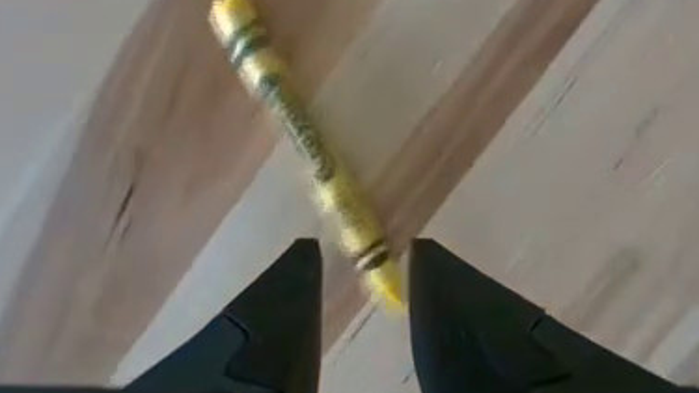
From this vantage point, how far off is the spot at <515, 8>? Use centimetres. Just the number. 14.6
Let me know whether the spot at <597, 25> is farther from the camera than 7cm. yes
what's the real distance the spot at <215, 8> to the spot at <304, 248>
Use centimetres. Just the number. 6.7
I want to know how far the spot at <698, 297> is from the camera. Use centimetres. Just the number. 17.5
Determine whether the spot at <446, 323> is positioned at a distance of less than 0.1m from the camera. yes
